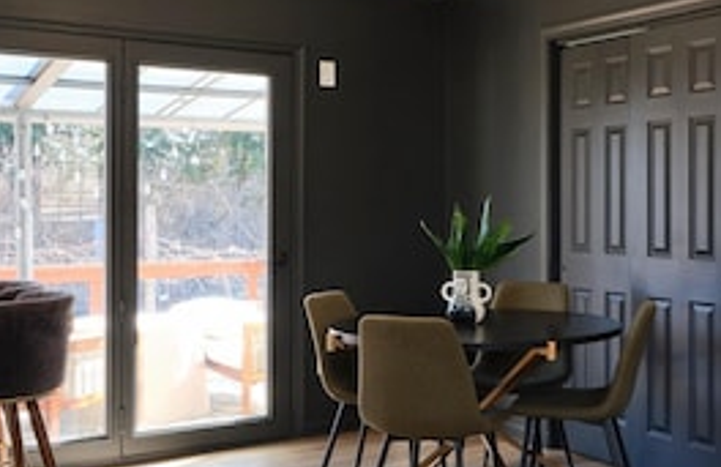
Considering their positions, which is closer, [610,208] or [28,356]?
[28,356]

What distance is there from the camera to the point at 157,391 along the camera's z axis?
5331mm

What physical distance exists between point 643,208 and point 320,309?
1.45 metres

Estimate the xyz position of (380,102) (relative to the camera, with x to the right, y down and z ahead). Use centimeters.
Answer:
(12, -68, 591)

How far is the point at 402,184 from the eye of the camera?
19.5 feet

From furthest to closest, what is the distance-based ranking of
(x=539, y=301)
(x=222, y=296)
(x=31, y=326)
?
(x=222, y=296), (x=539, y=301), (x=31, y=326)

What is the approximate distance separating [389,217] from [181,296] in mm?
1173

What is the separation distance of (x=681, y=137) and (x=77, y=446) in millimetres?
3006

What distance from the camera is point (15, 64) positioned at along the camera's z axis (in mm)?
5146

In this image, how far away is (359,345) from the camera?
11.5 feet

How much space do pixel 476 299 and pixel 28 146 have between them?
218 centimetres

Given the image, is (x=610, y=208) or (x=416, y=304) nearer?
(x=610, y=208)

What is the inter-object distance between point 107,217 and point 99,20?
86 cm

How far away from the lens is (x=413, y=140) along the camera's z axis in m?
5.99

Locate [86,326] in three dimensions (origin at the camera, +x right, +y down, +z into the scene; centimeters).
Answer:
(-122, 44, 520)

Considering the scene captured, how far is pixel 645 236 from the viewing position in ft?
15.0

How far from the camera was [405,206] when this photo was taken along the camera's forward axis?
5943 millimetres

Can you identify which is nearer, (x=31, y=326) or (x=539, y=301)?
(x=31, y=326)

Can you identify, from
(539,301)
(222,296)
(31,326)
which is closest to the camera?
(31,326)

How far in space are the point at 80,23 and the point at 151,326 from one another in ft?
4.50

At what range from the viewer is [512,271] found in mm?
5457

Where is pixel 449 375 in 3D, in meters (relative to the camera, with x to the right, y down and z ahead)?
(0.27, 0.43, 3.32)

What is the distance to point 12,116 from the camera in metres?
5.11
